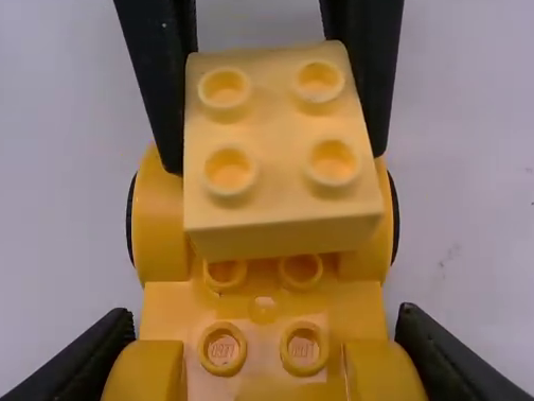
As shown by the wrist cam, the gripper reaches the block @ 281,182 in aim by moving up.
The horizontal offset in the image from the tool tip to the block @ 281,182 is 0.3 cm to the right.
